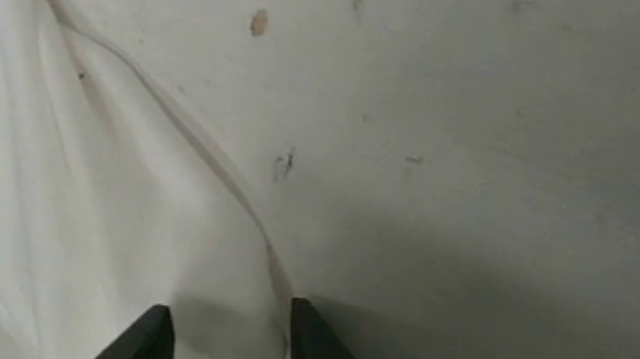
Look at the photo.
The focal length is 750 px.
Query: Tell me if the tool tip is pointed at the white fabric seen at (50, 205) with no more than 30 mm of miss.
Result: no
